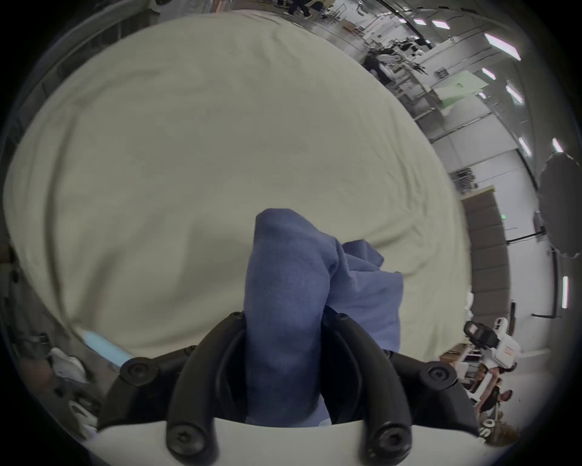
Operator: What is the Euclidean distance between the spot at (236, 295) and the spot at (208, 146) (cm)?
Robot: 12.8
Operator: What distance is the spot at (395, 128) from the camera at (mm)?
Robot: 388
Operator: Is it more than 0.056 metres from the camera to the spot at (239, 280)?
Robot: Yes
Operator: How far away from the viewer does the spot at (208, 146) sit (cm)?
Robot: 13.0
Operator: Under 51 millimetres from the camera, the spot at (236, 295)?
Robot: No
